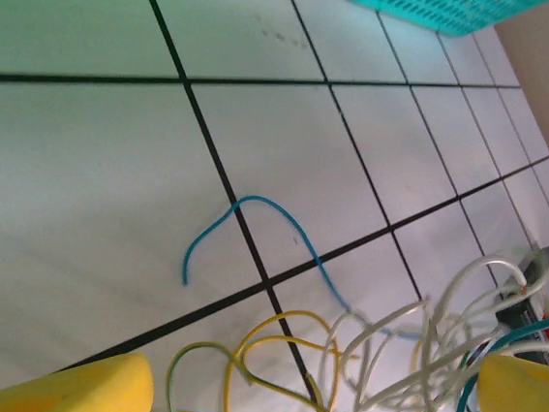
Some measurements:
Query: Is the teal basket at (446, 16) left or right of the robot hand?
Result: right
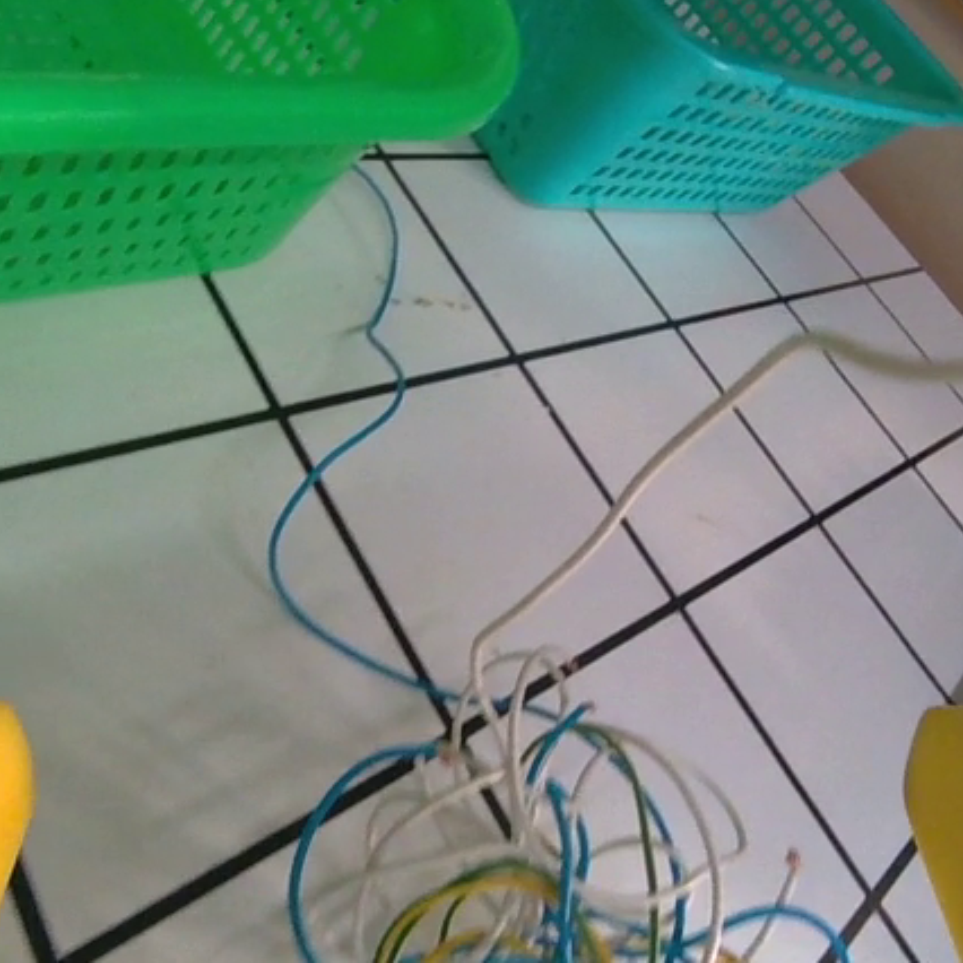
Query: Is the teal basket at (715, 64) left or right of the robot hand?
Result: right
